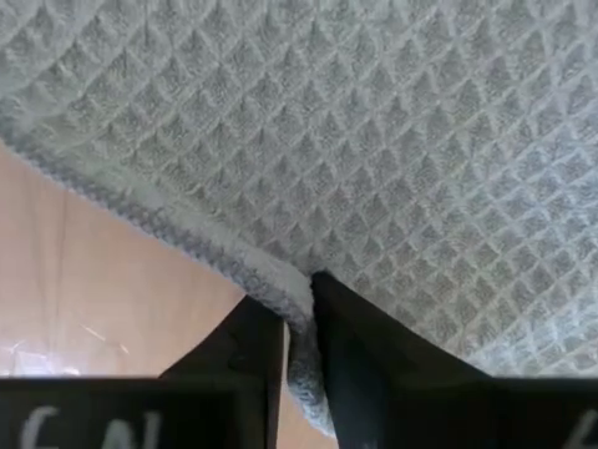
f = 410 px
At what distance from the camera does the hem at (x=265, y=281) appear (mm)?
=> Around 93 mm
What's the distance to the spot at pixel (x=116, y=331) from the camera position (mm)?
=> Around 117 mm
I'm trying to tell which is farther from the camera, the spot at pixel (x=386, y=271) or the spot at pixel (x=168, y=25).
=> The spot at pixel (x=386, y=271)
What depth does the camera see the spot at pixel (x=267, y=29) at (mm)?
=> Around 81 mm
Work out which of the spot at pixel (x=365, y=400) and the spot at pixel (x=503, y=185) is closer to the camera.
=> The spot at pixel (x=365, y=400)
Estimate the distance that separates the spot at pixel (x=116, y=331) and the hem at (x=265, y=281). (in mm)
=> Around 56 mm
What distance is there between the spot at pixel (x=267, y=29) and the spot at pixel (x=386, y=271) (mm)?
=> Around 65 mm
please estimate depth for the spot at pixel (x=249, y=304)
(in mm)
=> Around 83 mm
